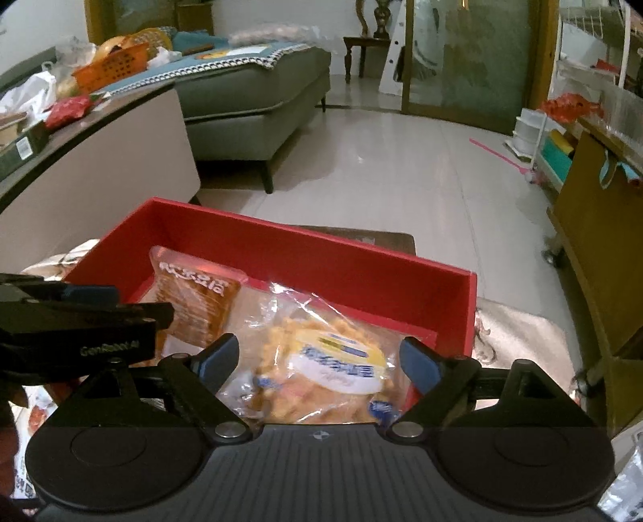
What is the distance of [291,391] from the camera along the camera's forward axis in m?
0.146

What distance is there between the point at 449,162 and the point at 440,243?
19.86 inches

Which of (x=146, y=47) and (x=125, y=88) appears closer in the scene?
(x=125, y=88)

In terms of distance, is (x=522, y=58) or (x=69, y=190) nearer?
(x=69, y=190)

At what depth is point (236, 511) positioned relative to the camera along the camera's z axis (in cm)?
3.4

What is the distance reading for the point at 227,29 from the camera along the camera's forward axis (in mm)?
2171

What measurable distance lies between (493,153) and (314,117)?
87.5cm

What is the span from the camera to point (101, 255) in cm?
20.4

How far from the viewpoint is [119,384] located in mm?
64

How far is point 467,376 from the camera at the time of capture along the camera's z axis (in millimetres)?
78

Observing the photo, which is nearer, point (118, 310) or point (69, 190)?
point (118, 310)

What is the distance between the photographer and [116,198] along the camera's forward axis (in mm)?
428

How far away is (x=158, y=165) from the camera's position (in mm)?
523

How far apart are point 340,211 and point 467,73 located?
47.86 inches

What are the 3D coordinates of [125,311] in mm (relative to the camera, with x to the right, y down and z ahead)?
(-84, 17, 109)

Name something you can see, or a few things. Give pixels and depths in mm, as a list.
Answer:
- waffle packet (326, 357): 160 mm

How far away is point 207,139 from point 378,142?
27.60 inches

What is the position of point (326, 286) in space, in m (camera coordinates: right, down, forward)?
(0.004, 0.011, 0.226)
